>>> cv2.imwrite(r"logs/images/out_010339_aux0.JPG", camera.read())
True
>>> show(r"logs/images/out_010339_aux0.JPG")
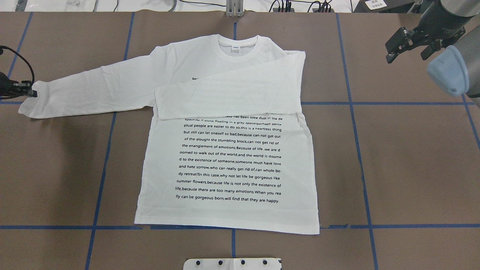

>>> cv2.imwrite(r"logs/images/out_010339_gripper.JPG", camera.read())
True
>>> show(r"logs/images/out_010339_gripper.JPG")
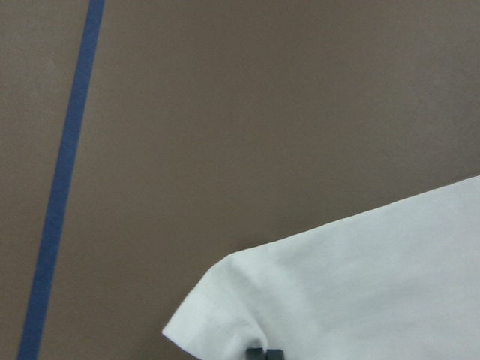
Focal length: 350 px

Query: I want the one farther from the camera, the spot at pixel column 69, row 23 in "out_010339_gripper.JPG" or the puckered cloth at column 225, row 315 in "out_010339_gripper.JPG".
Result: spot at pixel column 69, row 23 in "out_010339_gripper.JPG"
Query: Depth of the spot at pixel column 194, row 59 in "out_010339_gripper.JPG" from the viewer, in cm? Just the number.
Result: 21.5
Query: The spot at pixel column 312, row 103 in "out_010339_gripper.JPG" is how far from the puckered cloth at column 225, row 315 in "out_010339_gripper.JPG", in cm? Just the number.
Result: 12.9
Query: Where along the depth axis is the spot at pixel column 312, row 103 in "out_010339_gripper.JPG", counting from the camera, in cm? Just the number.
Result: 20.8
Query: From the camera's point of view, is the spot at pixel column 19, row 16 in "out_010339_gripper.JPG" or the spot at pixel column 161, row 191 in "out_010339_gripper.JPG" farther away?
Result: spot at pixel column 19, row 16 in "out_010339_gripper.JPG"
